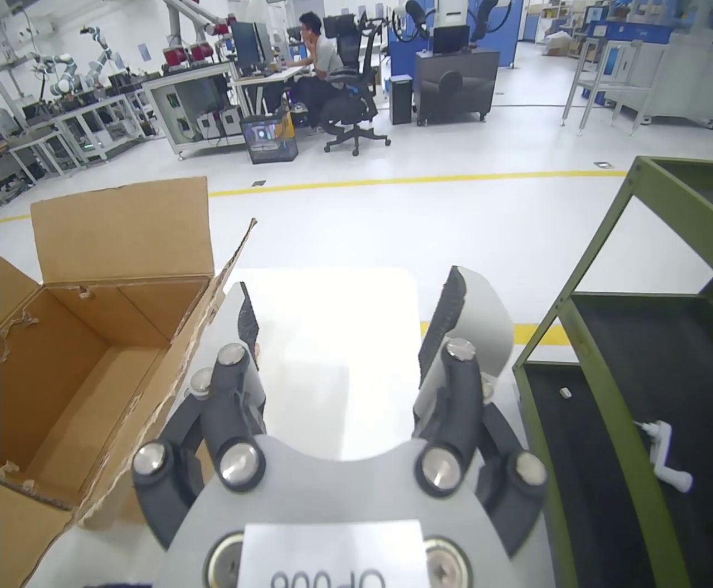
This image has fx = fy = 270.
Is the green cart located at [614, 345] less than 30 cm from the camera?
No.
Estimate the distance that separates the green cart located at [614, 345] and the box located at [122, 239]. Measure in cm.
Roughly 90.1 cm in a straight line.
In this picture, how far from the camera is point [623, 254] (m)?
Roughly 1.254 m from the viewpoint.
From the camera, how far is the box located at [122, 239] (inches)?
I'd estimate 13.3 in.
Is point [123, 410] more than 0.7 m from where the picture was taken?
No.
